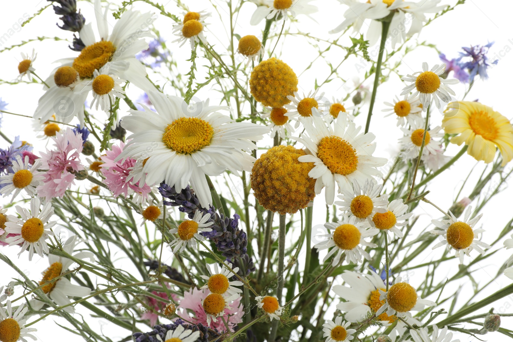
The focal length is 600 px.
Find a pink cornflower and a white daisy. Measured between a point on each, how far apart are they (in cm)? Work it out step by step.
Pink cornflower: at (61, 164), depth: about 29.2 cm
White daisy: at (189, 143), depth: about 25.7 cm
Gap in the image plane: about 6.7 cm
Depth gap = 29.2 - 25.7 = 3.5 cm
Straight-line distance = sqrt(gap in the image plane^2 + depth gap^2) = sqrt(6.7^2 + 3.5^2) = 7.6 cm
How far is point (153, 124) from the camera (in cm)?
26.1
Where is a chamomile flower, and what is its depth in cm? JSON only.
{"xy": [339, 154], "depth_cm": 26.1}
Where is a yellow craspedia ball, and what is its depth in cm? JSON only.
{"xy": [282, 180], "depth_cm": 24.6}
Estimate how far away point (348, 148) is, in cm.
26.3
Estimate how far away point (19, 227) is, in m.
0.28
